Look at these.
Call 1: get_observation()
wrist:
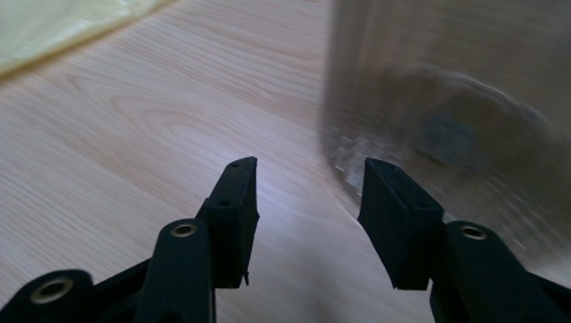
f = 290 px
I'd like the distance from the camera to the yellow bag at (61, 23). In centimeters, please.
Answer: I'd estimate 26.3 cm.
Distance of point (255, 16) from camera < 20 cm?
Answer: No.
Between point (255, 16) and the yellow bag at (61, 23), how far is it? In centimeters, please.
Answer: roughly 17.6 cm
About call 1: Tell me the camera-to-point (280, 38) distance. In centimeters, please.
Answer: It's 26.7 cm away.
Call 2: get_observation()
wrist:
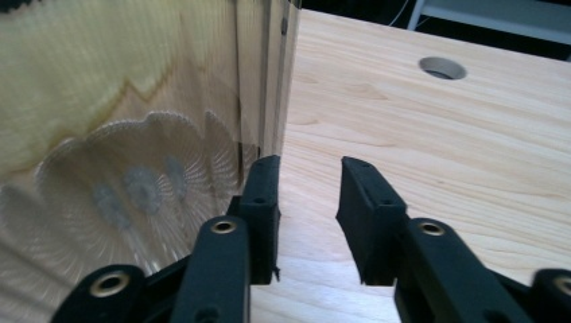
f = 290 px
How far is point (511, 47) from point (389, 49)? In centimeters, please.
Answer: About 177.9 cm apart.
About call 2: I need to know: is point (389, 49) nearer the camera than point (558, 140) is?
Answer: No.
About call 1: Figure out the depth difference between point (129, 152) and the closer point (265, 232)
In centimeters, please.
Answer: Point (129, 152) is farther by 2.7 cm.
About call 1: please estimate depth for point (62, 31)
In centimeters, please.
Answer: Roughly 25.5 cm from the viewpoint.
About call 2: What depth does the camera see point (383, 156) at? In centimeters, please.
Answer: 21.8 cm or so.
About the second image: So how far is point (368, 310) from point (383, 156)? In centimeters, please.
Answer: Looks like 11.2 cm.
